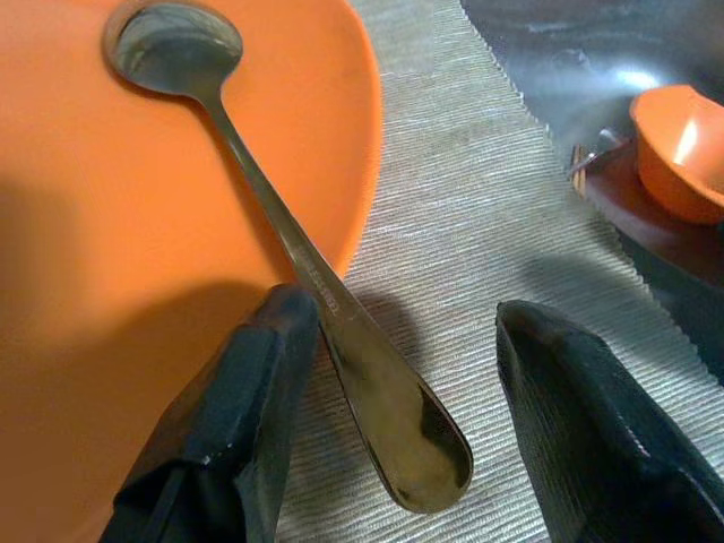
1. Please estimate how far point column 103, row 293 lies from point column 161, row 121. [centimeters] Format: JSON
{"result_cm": 6.3}
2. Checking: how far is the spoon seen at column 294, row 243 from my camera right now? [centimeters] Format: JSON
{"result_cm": 12.5}
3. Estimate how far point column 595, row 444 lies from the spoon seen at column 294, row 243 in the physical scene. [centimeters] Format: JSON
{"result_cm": 8.6}
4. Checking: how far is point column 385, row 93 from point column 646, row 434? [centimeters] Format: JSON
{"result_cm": 15.4}
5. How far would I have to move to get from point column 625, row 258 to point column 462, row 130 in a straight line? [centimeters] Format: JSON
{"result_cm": 7.5}
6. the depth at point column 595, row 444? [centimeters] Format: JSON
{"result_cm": 6.3}
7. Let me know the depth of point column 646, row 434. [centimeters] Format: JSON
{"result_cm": 6.0}
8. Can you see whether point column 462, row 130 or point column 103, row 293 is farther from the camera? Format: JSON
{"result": "point column 462, row 130"}
